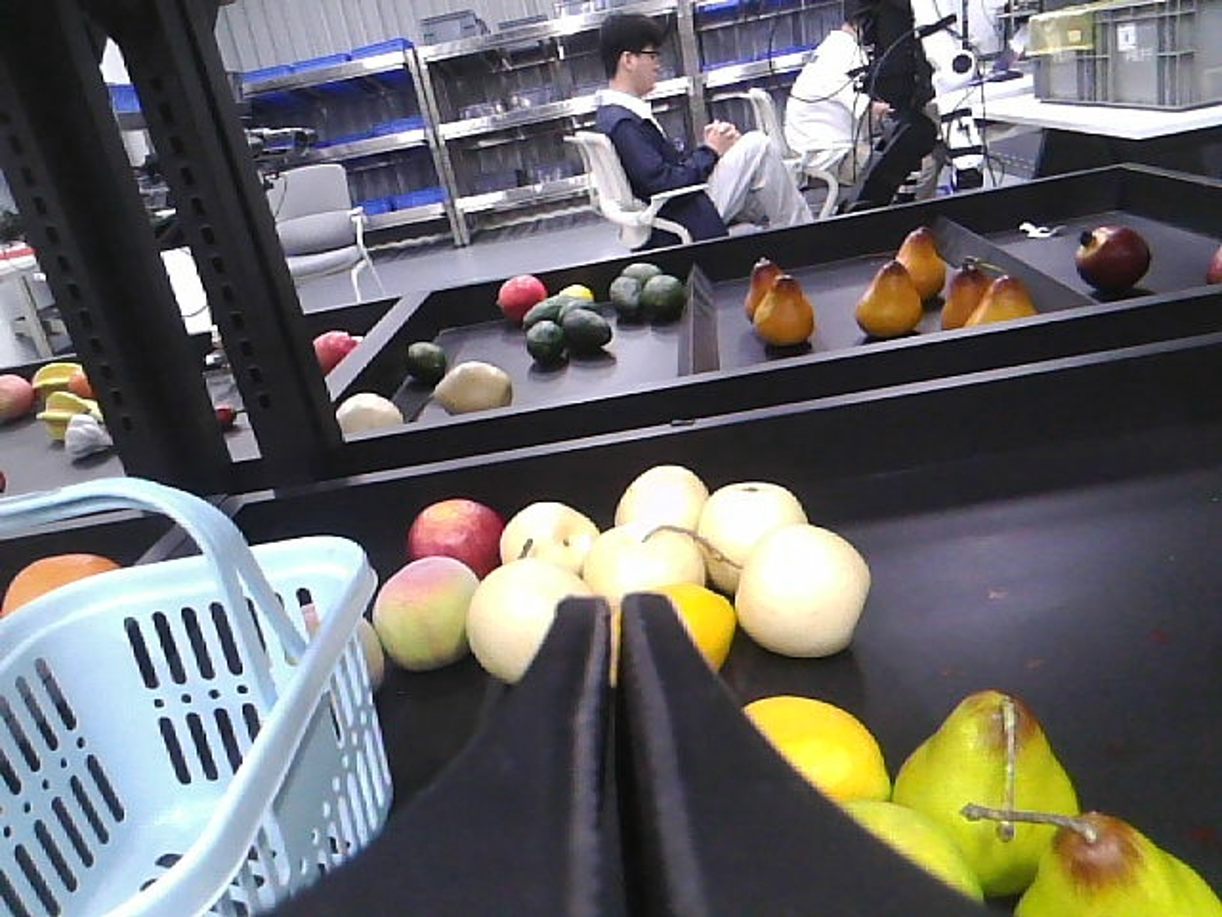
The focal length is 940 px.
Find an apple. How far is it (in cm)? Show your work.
Position in the image: (1114, 253)
Edges: (1113, 226), (1113, 291)
Span in pixels = 291 - 226 = 65 px
Physical span ~ 7.5 cm
Depth = focal length * physical span / span in pixels = 940 * 7.5 / 65 = 108.5 cm
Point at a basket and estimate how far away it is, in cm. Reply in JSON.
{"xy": [193, 759], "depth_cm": 55.5}
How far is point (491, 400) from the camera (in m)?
1.08
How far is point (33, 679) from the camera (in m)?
0.50
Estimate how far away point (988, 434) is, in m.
0.80
